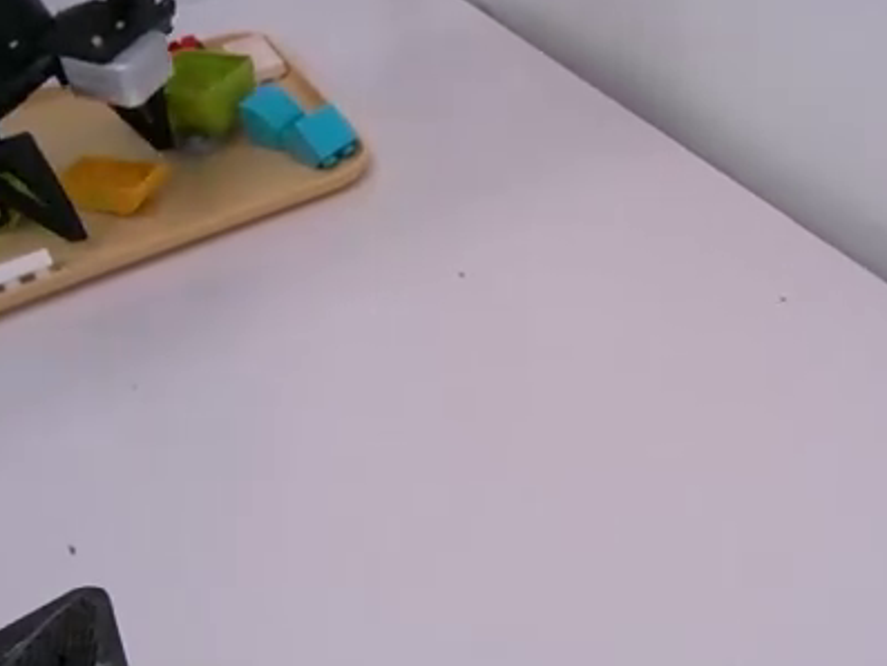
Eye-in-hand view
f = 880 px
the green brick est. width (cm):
5
